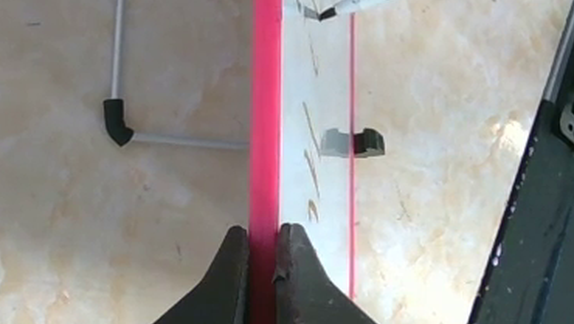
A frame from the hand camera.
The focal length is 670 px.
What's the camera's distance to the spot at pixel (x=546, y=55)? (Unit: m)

It's 0.578 m away.

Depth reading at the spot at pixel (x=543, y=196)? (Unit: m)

About 0.554 m from the camera.

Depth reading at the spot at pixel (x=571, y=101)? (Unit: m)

The spot at pixel (x=571, y=101) sits about 0.575 m away.

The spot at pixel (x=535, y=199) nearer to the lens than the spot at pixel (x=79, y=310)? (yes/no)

No

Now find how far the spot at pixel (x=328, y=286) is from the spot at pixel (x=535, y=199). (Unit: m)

Roughly 0.484 m in a straight line.

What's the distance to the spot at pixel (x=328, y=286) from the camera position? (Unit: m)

Roughly 0.106 m.

